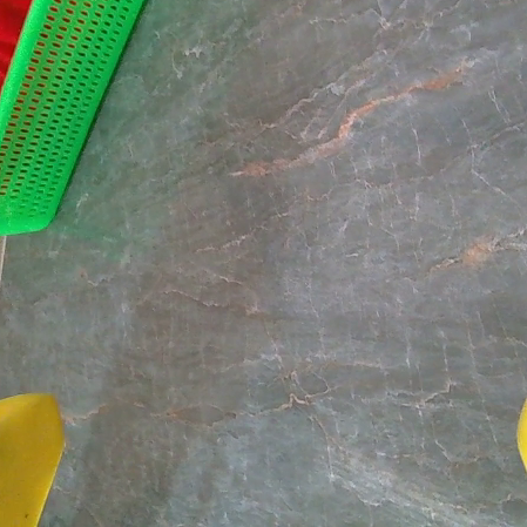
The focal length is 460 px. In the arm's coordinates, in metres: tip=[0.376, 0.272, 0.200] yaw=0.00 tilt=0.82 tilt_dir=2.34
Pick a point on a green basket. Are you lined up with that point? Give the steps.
Green basket: pixel (86, 7)
Spot straight below the gripper: (494, 337)
Error right in the picture ≈ -0.280 m
Error up in the picture ≈ 0.249 m
Picture right, in the arm's axes = (cos(yaw), sin(yaw)) = (cos(0.00), sin(0.00)) = (1.000, 0.000)
Picture up, in the arm's axes = (-sin(yaw), cos(yaw)) = (0.000, 1.000)
Move = error right × picture right + error up × picture up = -0.280 × (1.000, 0.000) + 0.249 × (0.000, 1.000) = (-0.280, 0.249) m
New position = tip + move = (0.376, 0.272) + (-0.280, 0.249) = (0.096, 0.521) m
Length of the move = √((-0.280)² + 0.249²) = 0.375 m
Lined up (within 0.02 m)? 0.375 ≥ 0.02, so no
